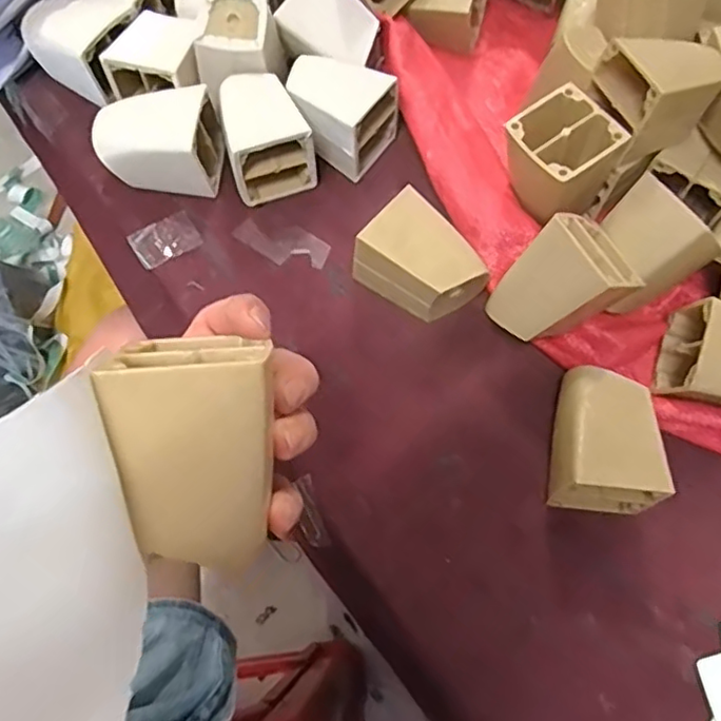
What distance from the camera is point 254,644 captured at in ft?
3.313

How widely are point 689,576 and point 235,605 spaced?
799 mm

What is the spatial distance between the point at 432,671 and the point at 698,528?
18.2 centimetres

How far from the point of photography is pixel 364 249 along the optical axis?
1.333 ft

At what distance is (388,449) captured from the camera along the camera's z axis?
0.414 meters

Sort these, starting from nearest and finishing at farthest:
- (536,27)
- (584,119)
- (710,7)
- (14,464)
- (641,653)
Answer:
1. (14,464)
2. (641,653)
3. (584,119)
4. (710,7)
5. (536,27)

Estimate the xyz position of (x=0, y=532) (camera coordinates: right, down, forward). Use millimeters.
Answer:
(-90, 43, 161)

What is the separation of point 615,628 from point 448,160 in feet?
1.028

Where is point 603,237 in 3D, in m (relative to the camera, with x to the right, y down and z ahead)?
(0.152, -0.077, 0.402)

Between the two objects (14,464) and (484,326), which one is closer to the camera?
(14,464)

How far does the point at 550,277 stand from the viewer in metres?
0.377

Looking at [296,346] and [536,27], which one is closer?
[296,346]

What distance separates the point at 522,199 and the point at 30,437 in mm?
357

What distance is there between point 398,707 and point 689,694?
2.426 feet

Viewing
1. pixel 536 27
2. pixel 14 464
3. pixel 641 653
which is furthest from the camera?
pixel 536 27

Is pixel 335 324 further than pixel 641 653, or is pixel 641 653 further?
pixel 335 324

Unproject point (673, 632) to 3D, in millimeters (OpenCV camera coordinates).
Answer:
(179, 156, 366)

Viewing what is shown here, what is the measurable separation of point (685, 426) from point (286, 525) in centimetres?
27.3

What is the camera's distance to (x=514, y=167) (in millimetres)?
437

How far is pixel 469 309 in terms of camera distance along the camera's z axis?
0.442 meters

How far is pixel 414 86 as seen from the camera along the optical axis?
45.7 cm

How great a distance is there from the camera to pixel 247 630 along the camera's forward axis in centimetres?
101.6

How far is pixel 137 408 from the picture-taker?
0.669ft
